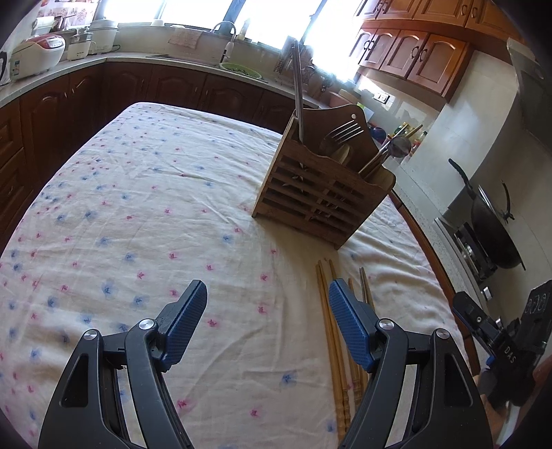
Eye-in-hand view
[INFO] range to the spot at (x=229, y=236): 0.24 metres
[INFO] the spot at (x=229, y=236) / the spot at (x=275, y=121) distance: 1.21 metres
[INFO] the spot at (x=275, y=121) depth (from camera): 1.24 metres
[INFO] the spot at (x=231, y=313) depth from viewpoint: 0.18 metres
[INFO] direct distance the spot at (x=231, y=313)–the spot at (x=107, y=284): 0.12 metres
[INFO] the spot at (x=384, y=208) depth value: 0.51 metres
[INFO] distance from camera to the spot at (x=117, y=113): 1.00 metres
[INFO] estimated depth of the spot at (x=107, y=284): 0.15 metres
